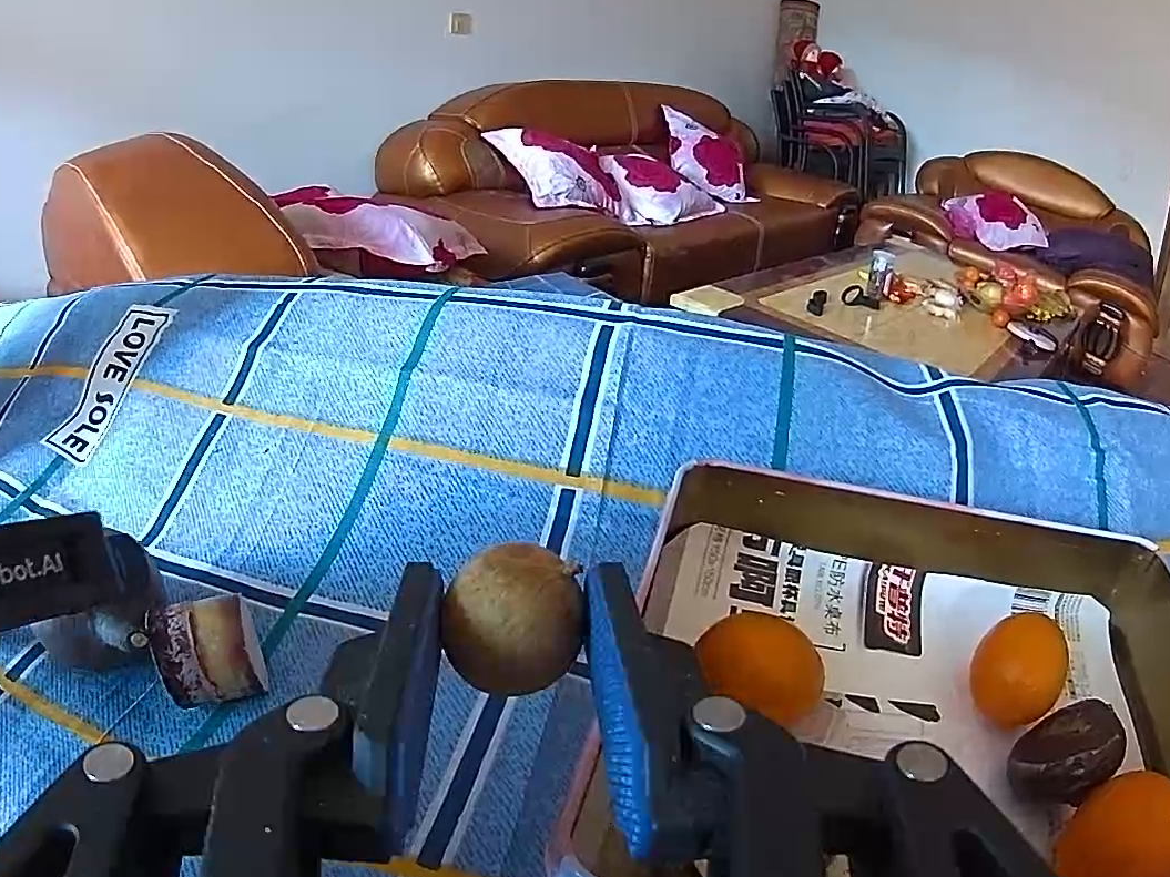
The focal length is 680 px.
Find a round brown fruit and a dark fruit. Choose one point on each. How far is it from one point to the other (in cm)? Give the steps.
Round brown fruit: at (514, 605), depth: about 11.1 cm
Dark fruit: at (1038, 761), depth: about 12.7 cm
Gap in the image plane: about 16.2 cm
Depth gap = 12.7 - 11.1 = 1.6 cm
Straight-line distance = sqrt(gap in the image plane^2 + depth gap^2) = sqrt(16.2^2 + 1.6^2) = 16.3 cm
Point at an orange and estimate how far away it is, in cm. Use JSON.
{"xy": [761, 661], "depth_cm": 16.7}
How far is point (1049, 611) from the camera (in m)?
0.192
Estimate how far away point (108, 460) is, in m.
0.274
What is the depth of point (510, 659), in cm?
10.9
